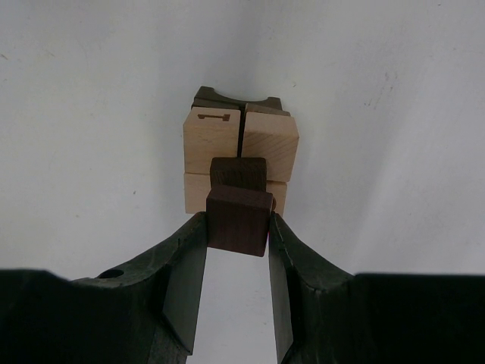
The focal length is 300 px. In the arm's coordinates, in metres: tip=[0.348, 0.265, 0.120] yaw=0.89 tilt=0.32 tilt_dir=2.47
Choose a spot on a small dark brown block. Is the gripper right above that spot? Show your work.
Small dark brown block: pixel (238, 211)
Spot straight below the gripper: (237, 217)
Gap right in the image ≈ 0.001 m
Gap up in the image ≈ 0.012 m
Image right, in the arm's axes = (cos(yaw), sin(yaw)) = (cos(0.89), sin(0.89)) = (0.629, 0.777)
Image up, in the arm's axes = (-sin(yaw), cos(yaw)) = (-0.777, 0.629)
Move = gap right * image right + gap up * image up = 0.001 * (0.629, 0.777) + 0.012 * (-0.777, 0.629) = (-0.009, 0.008) m
New position = tip + move = (0.348, 0.265) + (-0.009, 0.008) = (0.339, 0.273) m
Distance to move = sqrt((-0.009)^2 + 0.008^2) = 0.012 m
Lined up (within 0.02 m)? 0.012 < 0.02, so yes
